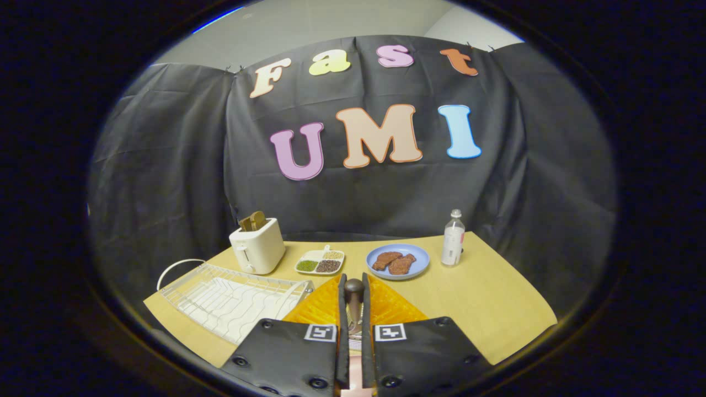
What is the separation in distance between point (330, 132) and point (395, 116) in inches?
12.59

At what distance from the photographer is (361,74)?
0.698 meters

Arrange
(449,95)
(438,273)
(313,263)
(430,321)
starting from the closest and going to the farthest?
(430,321)
(438,273)
(313,263)
(449,95)

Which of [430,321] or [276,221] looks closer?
[430,321]

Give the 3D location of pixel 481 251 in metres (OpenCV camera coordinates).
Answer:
(0.444, 0.188, 0.509)

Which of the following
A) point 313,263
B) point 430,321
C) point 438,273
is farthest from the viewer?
point 313,263

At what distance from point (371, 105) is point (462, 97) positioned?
0.489 m

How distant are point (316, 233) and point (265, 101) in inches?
37.56

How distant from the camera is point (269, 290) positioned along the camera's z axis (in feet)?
1.413

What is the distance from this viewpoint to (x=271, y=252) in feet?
1.874

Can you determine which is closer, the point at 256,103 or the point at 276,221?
the point at 276,221

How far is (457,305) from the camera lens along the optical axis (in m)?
0.317

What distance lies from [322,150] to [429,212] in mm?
609

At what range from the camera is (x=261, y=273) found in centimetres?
50.9

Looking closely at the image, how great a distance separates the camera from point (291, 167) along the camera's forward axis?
868 mm

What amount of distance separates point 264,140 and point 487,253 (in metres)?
1.205

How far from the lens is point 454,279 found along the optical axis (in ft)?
1.351

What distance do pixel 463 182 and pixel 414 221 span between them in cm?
32.0

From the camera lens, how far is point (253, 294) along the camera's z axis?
40.2cm

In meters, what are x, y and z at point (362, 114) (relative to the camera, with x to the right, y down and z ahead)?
(0.028, -0.493, 0.756)

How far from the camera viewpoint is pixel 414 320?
7.2cm

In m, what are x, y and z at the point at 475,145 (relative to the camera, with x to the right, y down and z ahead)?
(0.574, -0.332, 0.681)

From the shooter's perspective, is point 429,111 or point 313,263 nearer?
point 313,263
